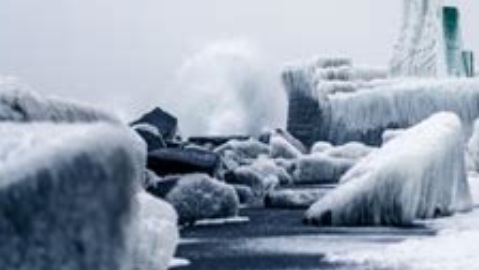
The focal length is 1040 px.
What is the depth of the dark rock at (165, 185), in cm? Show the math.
Edges: (177, 175), (159, 198)
Physical size ≈ 21.4 cm
Apparent size = sqrt((177 - 159)^2 + (198 - 175)^2) = 29 px
Depth = focal length * physical size / apparent size = 1040 * 21.4 / 29 = 767.4 cm
